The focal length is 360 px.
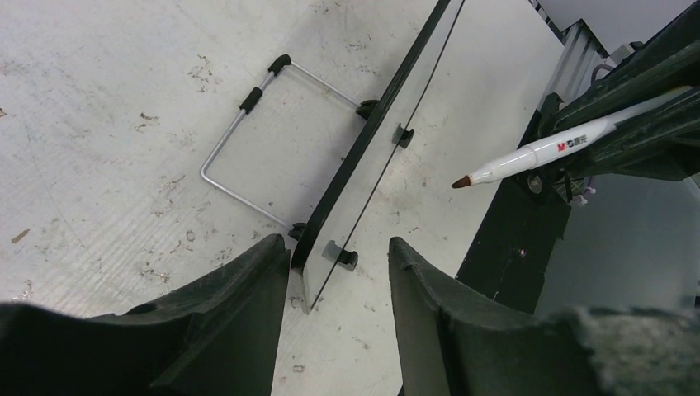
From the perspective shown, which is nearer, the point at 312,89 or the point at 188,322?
the point at 188,322

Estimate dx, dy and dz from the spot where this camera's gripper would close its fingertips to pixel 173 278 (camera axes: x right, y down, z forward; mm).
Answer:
(-138, 46, 143)

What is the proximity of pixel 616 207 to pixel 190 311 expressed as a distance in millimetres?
733

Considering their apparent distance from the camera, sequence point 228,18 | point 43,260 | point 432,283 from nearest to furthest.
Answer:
1. point 432,283
2. point 43,260
3. point 228,18

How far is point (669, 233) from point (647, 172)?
0.706 metres

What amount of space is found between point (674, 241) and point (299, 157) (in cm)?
76.5

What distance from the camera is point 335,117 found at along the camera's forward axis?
1.281 feet

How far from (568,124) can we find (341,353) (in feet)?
0.927

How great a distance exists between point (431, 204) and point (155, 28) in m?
0.336

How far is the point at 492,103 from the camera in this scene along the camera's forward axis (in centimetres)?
51.4

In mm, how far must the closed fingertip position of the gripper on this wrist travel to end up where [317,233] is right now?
20

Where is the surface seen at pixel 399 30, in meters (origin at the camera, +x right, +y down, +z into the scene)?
(0.066, -0.222, 0.458)

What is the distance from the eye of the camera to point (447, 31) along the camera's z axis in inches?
19.48

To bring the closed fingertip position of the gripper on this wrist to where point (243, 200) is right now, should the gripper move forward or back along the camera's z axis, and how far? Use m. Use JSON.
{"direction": "forward", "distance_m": 0.178}

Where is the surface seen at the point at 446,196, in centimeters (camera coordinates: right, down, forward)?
(12.2, -0.7, 44.1)

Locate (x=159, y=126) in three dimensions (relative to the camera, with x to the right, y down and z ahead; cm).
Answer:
(-16.4, -6.6, 30.9)

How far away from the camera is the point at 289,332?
0.326 metres

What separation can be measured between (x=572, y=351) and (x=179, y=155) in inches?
13.02

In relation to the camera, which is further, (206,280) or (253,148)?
(253,148)

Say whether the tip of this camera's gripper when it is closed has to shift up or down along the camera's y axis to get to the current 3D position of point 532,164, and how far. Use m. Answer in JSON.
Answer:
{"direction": "up", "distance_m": 0.032}

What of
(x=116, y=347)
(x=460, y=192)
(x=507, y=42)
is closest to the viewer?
(x=116, y=347)

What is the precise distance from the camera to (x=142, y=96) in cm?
30.6

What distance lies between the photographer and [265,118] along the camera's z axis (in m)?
0.354

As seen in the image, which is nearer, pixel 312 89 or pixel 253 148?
pixel 253 148

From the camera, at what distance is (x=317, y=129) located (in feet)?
1.238

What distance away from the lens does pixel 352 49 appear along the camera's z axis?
0.418 meters

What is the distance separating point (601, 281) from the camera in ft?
1.811
